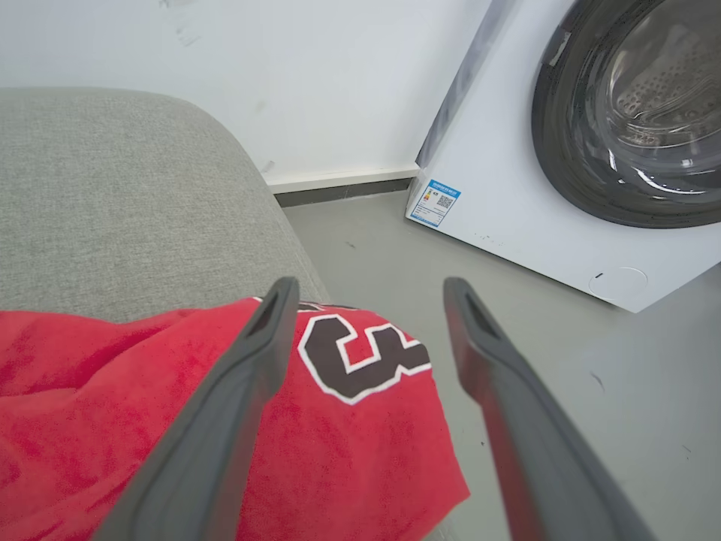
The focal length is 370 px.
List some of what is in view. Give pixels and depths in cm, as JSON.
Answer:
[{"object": "white washing machine", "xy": [525, 194], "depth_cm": 71.0}, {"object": "garment", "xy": [73, 421], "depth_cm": 11.7}, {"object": "grey floor", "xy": [637, 391], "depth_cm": 81.1}]

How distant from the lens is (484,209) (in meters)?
0.752

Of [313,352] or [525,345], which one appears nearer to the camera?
[313,352]

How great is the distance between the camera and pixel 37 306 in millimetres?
163

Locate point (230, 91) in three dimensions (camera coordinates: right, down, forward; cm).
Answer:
(-18.6, -25.6, 52.2)

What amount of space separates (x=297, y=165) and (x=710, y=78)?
658 millimetres

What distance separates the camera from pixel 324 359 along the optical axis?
0.161 meters

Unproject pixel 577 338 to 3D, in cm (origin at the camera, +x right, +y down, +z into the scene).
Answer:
(50.7, 15.9, 85.1)

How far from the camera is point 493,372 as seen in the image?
7.5 centimetres

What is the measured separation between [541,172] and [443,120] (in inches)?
8.21

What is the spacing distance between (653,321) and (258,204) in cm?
112.5

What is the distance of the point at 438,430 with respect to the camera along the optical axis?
0.168 meters

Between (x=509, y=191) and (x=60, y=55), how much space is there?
0.706 metres

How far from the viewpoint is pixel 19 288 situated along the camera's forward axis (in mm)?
166

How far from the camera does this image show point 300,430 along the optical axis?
14.5 cm

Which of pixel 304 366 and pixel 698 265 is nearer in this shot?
pixel 304 366

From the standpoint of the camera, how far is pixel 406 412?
0.541 ft

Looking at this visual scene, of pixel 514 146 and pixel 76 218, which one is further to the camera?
pixel 514 146
